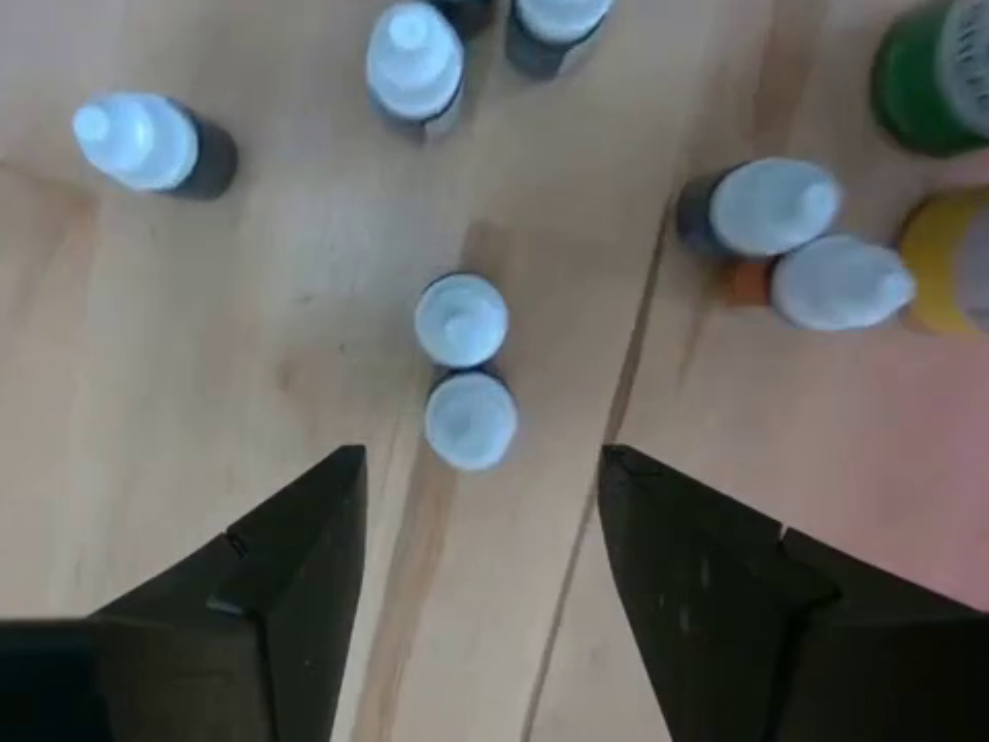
Q: How far from the tips of my gripper is the small white-capped bottle at (841, 281)? [inches] A rough figure will do. Reply in plain English.
A: Right now, the small white-capped bottle at (841, 281) is 3 inches from the gripper tips.
